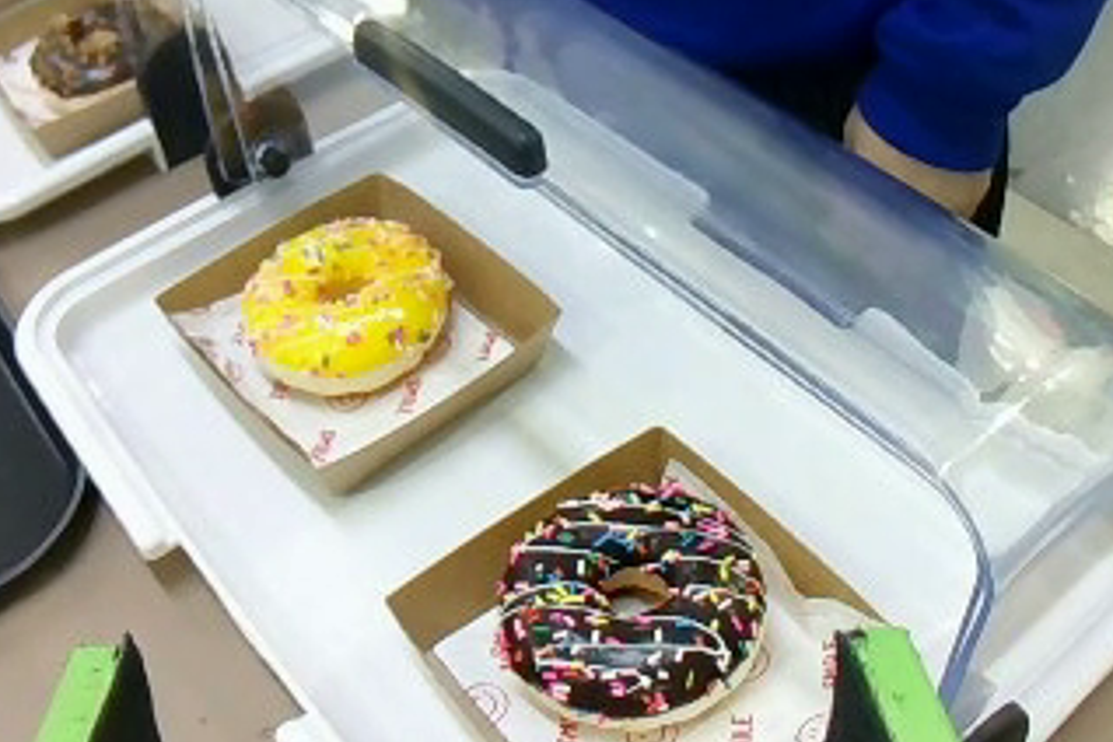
Suppose the left side of the image were blacked out. Would the yellow donut located at [348, 299] be hidden?
=> yes
Tap the yellow donut located at [348, 299] on its left side, camera view. Does the yellow donut located at [348, 299] end up farther or closer, relative to the sprinkled chocolate donut located at [659, 659]?
=> closer
